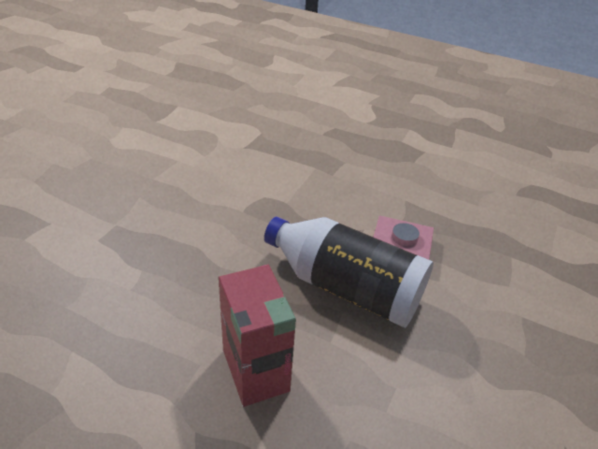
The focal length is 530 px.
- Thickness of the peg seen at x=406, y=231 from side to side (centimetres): 2.9
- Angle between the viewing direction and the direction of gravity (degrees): 49
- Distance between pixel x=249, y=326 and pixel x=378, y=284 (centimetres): 14.7
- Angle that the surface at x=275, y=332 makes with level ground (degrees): 90
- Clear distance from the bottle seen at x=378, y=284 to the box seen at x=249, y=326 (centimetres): 6.3
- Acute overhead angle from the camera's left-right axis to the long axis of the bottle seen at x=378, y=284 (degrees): 30
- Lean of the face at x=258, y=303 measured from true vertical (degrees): 90
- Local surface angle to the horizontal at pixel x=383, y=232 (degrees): 0
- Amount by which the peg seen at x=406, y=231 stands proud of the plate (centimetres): 0.9
